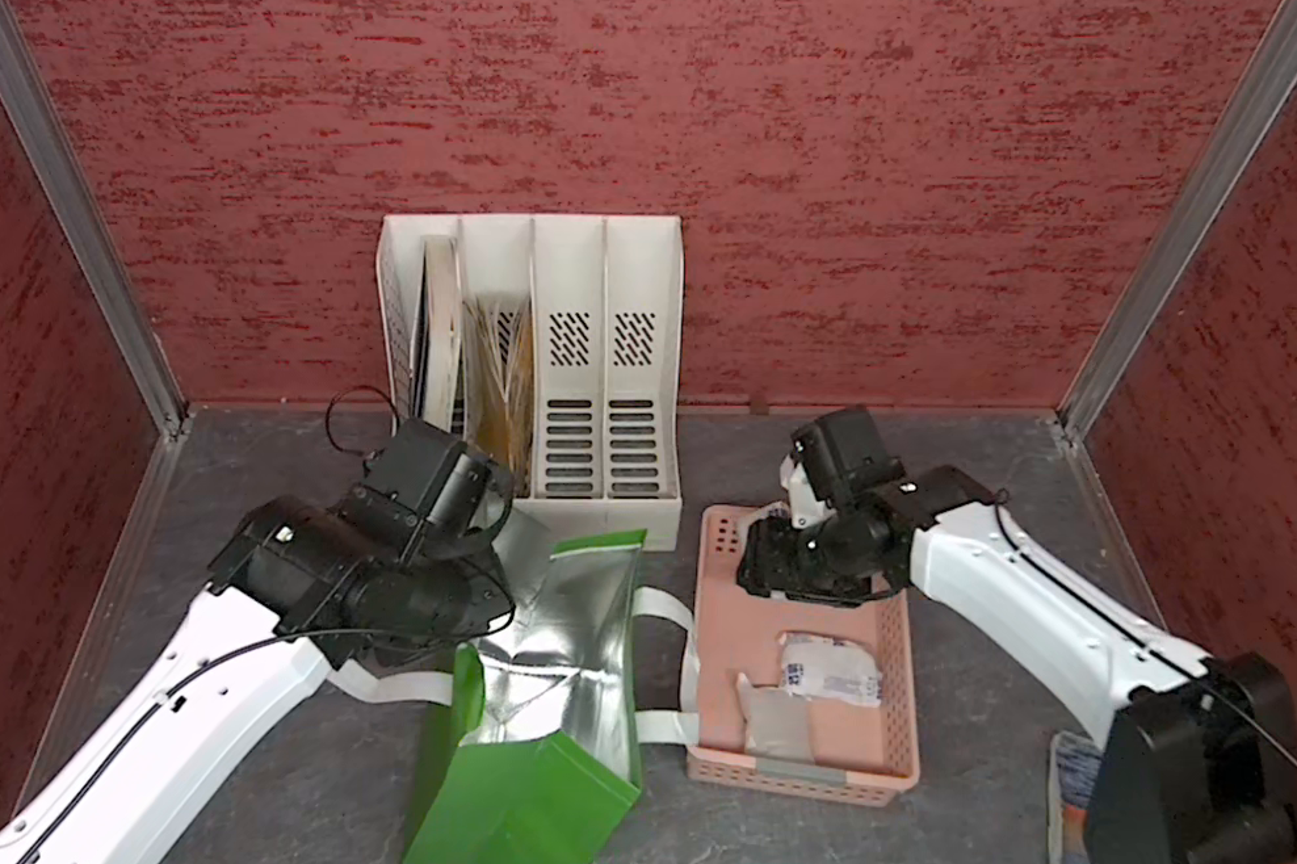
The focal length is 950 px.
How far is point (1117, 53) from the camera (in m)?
0.909
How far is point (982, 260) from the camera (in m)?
1.097
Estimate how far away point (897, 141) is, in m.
0.977
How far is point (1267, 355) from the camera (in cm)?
93.8
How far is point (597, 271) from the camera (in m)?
1.074
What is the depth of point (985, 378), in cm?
123.5
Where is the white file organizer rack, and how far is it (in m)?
(533, 353), 1.045 m
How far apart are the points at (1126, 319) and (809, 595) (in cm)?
62.0
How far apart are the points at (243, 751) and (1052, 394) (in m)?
1.137
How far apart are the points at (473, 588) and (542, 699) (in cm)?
35.3
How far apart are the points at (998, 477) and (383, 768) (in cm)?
80.3
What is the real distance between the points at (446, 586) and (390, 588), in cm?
10.4
